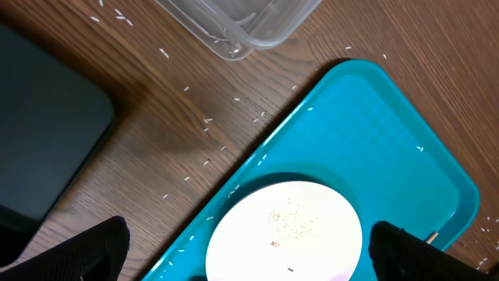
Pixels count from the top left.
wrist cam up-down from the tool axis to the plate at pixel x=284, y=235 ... Down 15.6 cm
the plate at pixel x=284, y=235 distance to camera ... 29.5 cm
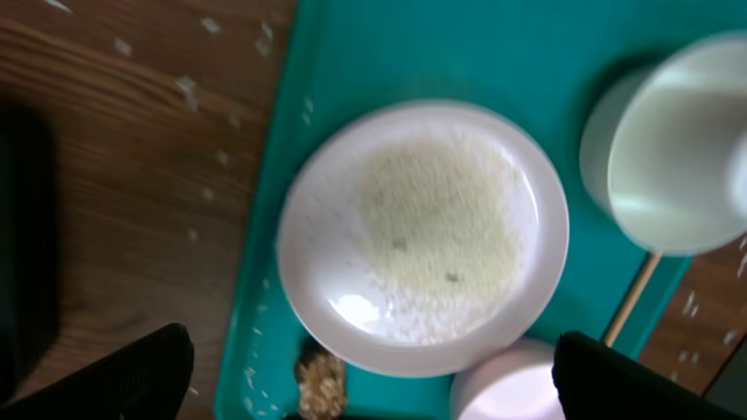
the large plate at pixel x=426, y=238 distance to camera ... 24.7 cm
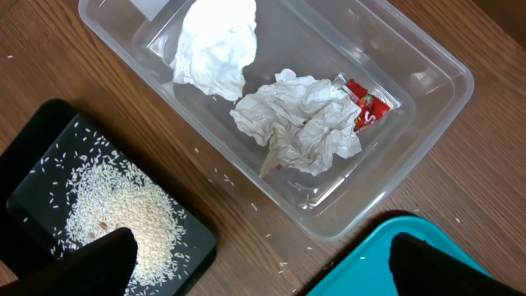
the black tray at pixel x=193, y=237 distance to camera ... 32.5 cm
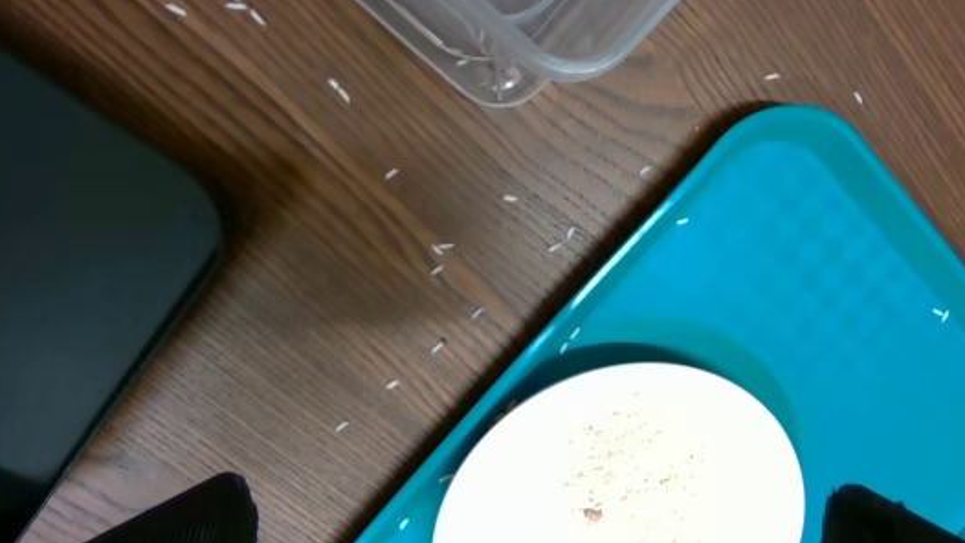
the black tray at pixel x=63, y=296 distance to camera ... 23.2 cm
